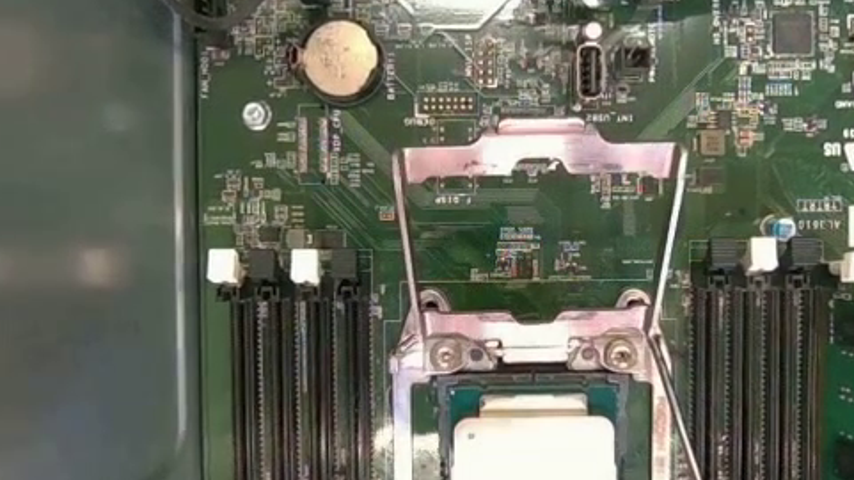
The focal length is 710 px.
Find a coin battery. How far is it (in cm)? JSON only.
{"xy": [341, 57], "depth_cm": 18.4}
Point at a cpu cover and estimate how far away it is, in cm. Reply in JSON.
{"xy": [537, 152], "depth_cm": 19.0}
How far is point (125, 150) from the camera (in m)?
0.16
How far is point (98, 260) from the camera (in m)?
0.15
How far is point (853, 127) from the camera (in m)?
0.19
